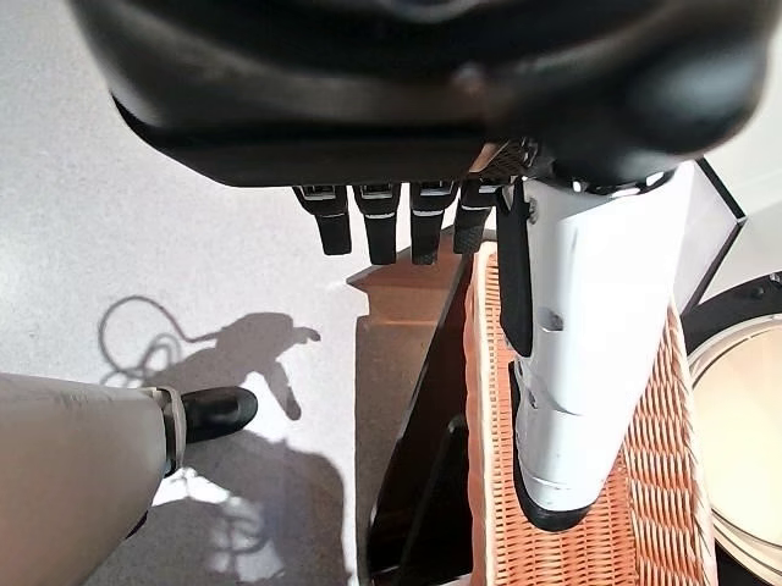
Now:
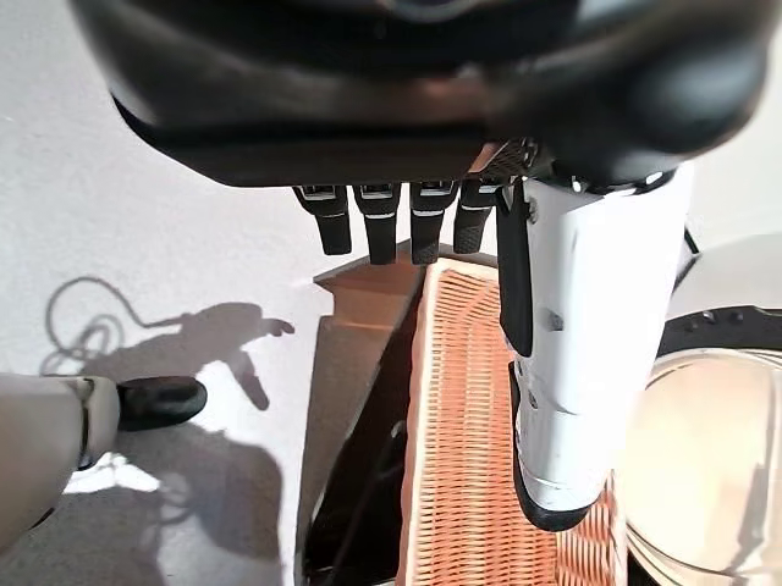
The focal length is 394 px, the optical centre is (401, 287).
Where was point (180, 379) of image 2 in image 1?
[229, 389]
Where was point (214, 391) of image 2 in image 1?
[262, 399]
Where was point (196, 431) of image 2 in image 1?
[250, 439]
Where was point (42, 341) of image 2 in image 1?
[97, 363]
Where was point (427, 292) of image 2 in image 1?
[476, 279]
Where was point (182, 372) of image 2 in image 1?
[230, 383]
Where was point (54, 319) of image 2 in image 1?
[106, 340]
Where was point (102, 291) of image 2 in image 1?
[149, 309]
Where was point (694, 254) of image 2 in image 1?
[739, 219]
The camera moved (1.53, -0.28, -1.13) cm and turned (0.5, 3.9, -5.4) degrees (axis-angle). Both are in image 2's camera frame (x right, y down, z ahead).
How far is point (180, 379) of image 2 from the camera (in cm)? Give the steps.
In image 1: (229, 389)
Lens distortion: small
With the camera's turn undone = (229, 389) rotated by (-0.5, -3.9, 5.4) degrees = (186, 378)
Parallax in x = 186 - 180 = 6 px, too small to triangulate
Depth by eye ≈ 51.3 cm
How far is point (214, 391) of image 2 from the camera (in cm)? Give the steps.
In image 1: (262, 399)
Lens distortion: small
With the camera's turn undone = (262, 399) rotated by (-0.5, -3.9, 5.4) degrees = (220, 391)
Parallax in x = 220 - 214 = 6 px, too small to triangulate
Depth by eye ≈ 54.7 cm
